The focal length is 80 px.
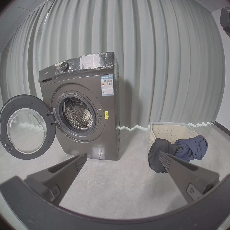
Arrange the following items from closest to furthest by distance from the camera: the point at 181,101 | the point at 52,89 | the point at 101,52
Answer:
the point at 101,52 → the point at 52,89 → the point at 181,101

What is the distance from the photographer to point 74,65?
37.7 cm

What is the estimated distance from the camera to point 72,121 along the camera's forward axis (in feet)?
2.195

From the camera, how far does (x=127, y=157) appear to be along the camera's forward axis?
710 millimetres

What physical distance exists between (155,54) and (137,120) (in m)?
0.965

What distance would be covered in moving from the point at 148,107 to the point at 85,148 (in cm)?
90.0

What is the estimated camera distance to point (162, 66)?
0.778 metres

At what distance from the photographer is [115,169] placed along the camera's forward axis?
604 millimetres

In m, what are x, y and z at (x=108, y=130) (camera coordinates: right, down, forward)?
(-0.043, 0.105, 0.529)

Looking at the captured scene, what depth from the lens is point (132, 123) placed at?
1120 mm

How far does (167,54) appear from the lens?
698mm

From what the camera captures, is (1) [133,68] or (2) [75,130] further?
(1) [133,68]

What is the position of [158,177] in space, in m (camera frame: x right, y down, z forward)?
(0.350, 0.520, 0.469)

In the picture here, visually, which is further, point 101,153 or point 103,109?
point 101,153

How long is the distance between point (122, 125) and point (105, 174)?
2.384 ft

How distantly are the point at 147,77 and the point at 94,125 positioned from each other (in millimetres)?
846

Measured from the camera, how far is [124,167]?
2.015 ft

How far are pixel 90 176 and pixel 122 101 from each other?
0.904 m

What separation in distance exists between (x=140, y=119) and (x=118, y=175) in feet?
2.699

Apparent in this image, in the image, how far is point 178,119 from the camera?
3.387ft

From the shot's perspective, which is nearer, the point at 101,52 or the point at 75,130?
the point at 101,52

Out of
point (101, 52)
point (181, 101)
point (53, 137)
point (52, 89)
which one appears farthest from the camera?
point (181, 101)

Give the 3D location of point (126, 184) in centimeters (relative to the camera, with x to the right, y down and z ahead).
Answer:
(8.2, 53.2, 46.9)
